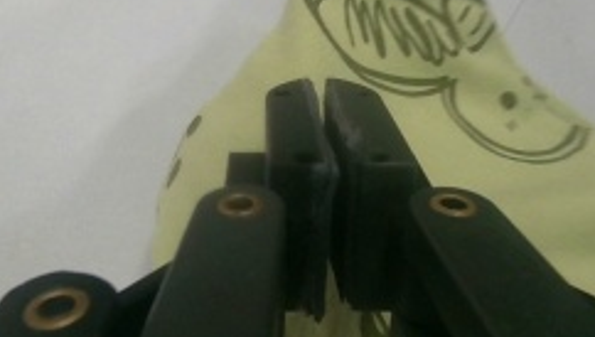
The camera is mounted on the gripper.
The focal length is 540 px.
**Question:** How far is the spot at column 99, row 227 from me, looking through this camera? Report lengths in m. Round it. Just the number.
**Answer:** 0.14

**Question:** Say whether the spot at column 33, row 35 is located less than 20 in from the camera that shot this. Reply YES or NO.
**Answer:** YES.

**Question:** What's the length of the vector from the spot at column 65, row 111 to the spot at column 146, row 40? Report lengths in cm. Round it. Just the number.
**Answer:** 4

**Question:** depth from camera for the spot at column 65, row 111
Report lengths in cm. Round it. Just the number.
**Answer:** 16

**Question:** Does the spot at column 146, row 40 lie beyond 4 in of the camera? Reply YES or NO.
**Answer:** YES.

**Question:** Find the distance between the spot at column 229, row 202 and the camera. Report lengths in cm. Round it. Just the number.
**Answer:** 8

